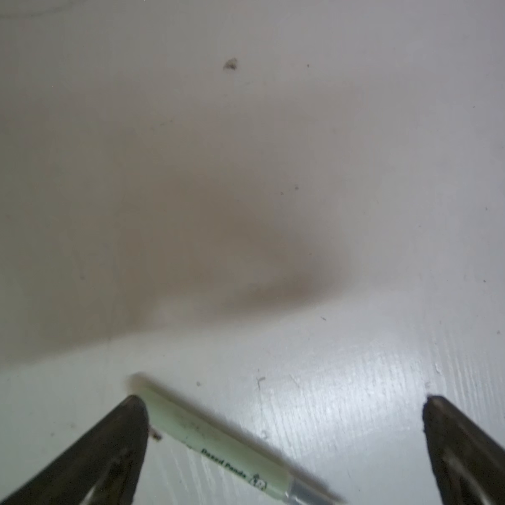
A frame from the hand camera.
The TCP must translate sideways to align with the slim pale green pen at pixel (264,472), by eleven millimetres to the left.
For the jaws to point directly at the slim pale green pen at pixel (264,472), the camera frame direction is down.
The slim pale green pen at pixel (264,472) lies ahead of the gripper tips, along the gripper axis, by fifteen millimetres.
